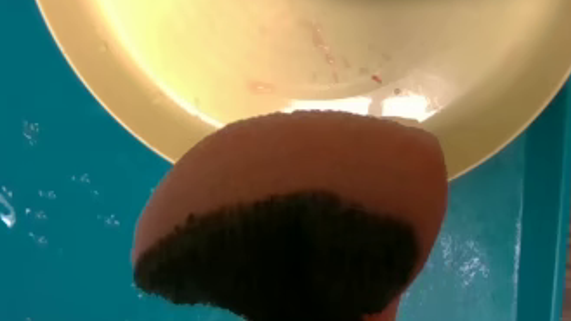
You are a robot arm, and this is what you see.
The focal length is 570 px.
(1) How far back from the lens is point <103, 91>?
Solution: It's roughly 21.4 cm from the lens.
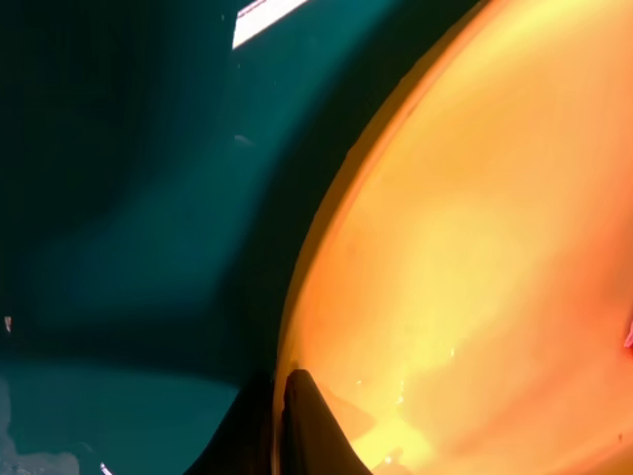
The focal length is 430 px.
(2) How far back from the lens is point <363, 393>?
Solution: It's roughly 10.4 cm from the lens.
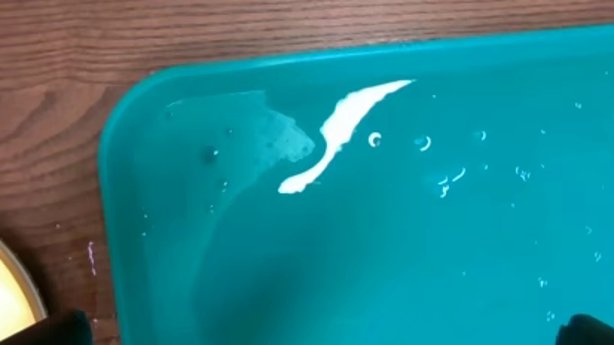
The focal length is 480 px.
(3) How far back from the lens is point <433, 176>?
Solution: It's roughly 27.4 cm from the lens.
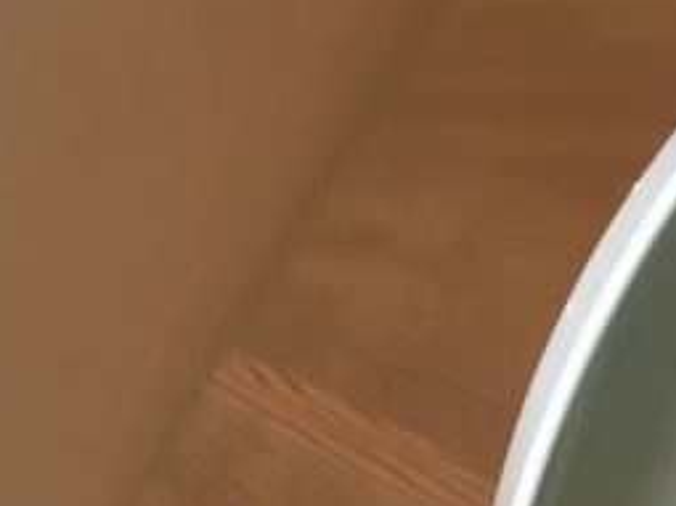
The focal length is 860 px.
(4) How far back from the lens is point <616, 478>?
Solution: It's roughly 10.7 cm from the lens.
